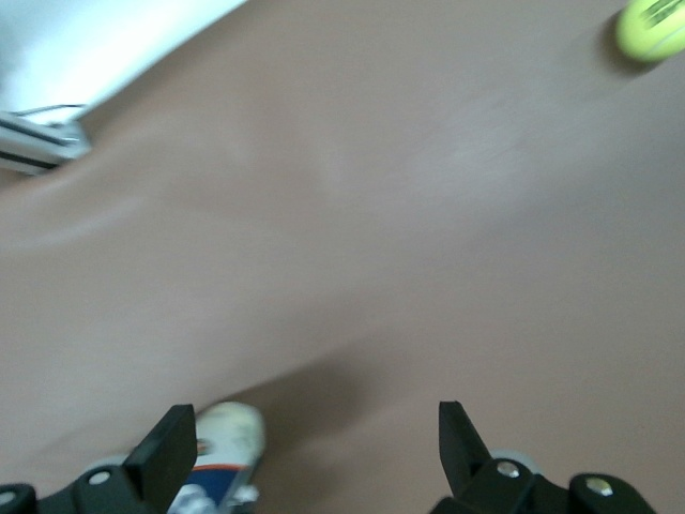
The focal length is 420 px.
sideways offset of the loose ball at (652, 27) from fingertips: 290mm to the right.
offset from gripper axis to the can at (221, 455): 91mm to the left and 124mm down.
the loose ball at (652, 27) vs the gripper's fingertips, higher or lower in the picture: Higher.
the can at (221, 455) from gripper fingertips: 227mm.
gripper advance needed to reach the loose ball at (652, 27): 234mm.
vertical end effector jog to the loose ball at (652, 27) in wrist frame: 242mm up.
